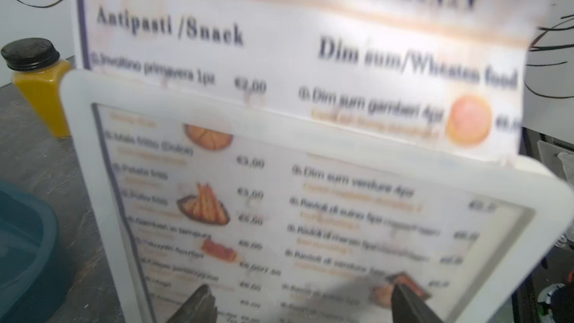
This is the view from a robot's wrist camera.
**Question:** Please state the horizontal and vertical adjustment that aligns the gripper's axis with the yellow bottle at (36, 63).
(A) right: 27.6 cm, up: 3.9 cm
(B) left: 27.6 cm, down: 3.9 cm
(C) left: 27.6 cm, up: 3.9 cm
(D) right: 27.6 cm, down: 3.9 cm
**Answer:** C

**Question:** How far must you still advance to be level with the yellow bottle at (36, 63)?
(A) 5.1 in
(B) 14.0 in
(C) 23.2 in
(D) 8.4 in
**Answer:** D

